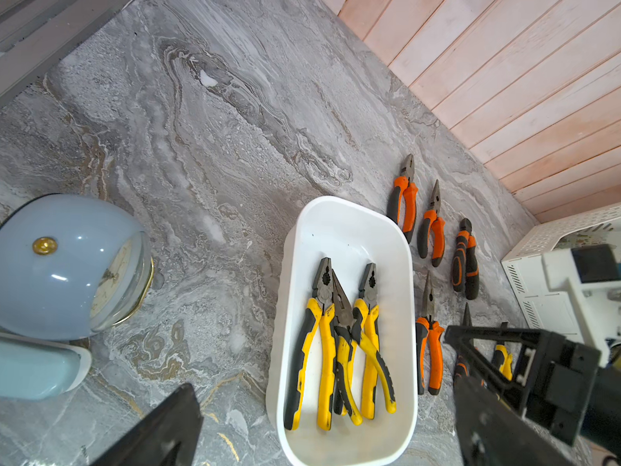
1. How far is the fingertip position from the pale blue clock at [58, 265]? Roughly is fine.
My estimate: 159 millimeters.
